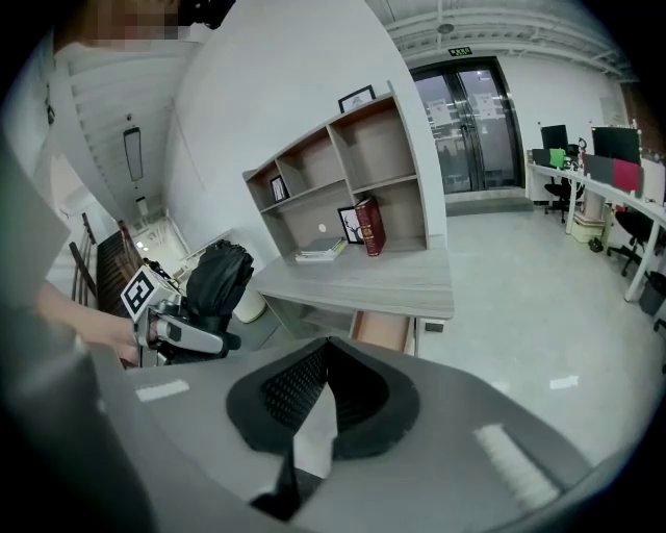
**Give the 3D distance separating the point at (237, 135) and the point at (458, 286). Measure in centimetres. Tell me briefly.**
About 194.5cm.

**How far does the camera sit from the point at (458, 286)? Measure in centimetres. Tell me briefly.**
Somewhere near 107.1cm.

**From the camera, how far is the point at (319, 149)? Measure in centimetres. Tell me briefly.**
61.7cm.

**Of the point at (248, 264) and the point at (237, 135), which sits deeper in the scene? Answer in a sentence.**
The point at (237, 135) sits farther back.

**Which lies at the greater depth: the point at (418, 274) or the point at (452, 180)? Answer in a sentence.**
I think the point at (452, 180).

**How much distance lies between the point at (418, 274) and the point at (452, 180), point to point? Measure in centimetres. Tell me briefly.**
approx 307.2cm

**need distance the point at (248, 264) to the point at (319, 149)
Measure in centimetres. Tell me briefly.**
~64.1cm

